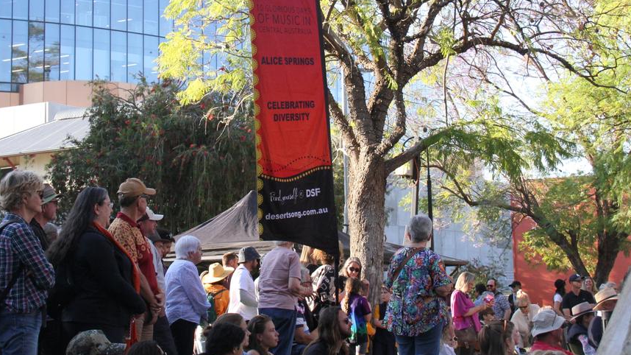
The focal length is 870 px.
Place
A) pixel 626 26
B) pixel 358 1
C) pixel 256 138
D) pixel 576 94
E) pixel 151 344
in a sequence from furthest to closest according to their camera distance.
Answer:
pixel 576 94
pixel 626 26
pixel 358 1
pixel 256 138
pixel 151 344

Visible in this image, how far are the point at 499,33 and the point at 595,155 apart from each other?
11.6 meters

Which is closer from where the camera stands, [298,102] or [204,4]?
[298,102]

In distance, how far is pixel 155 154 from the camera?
2574 centimetres

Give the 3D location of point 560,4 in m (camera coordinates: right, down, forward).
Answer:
(3.99, -2.81, 14.41)

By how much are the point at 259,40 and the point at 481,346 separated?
2.93 meters

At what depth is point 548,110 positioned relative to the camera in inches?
975

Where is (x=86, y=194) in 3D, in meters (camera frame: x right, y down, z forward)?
(-1.60, 0.12, 6.04)

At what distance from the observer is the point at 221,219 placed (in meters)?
16.8

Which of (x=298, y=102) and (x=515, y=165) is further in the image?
(x=515, y=165)

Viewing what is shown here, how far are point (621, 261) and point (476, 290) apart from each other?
25.7 m

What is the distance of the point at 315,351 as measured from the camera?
26.4 feet

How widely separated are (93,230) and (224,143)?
65.3ft

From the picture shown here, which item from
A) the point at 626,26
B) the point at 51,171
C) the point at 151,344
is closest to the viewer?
the point at 151,344

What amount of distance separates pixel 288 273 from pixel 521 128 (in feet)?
24.0

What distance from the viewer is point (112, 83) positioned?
1385 inches

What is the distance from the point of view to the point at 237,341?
19.7ft

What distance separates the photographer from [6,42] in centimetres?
5630

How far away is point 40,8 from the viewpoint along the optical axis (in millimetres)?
56278

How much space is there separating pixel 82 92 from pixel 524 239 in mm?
28610

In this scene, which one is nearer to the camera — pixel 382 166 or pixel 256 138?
pixel 256 138

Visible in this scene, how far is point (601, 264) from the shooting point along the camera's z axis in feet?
100

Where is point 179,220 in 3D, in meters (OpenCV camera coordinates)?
(-4.11, 1.29, 26.10)
